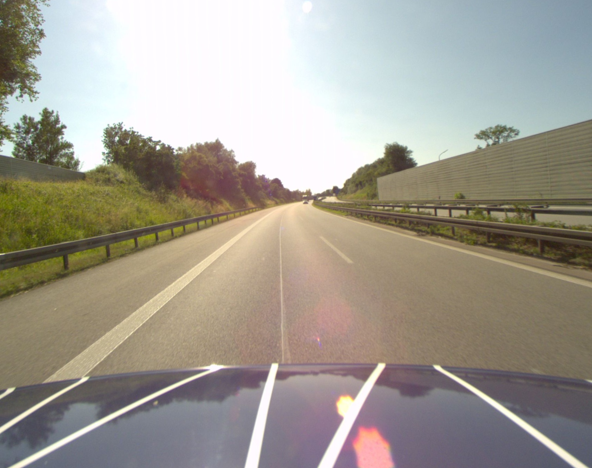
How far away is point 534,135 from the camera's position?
28.7 meters

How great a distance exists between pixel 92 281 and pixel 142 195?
21.3 m

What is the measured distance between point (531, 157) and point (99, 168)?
127 feet

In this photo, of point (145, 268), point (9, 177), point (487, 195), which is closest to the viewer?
point (145, 268)

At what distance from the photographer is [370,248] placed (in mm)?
11015

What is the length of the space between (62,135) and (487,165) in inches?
2334

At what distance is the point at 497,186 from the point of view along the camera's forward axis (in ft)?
113

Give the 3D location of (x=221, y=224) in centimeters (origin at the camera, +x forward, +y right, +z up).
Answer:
(2358, -576, 76)

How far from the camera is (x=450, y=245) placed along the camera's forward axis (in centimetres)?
1139

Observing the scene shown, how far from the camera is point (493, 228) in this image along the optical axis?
30.5ft

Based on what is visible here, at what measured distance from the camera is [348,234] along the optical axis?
1539 cm

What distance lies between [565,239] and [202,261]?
8.52 meters

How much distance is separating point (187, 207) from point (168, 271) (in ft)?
72.9

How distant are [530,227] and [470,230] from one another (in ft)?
4.94

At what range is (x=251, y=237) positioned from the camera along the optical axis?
48.5ft

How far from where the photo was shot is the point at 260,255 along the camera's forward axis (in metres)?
9.81

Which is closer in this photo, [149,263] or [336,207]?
[149,263]

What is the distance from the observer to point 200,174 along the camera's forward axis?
46282mm

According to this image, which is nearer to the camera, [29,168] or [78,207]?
[78,207]

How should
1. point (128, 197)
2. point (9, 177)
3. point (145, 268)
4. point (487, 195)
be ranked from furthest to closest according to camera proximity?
point (487, 195) → point (128, 197) → point (9, 177) → point (145, 268)

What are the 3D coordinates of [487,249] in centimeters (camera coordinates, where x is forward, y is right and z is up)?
(995, 565, -43)

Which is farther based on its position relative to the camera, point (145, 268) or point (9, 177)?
point (9, 177)

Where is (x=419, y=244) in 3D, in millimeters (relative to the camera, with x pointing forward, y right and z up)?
(11551, 4287, -332)
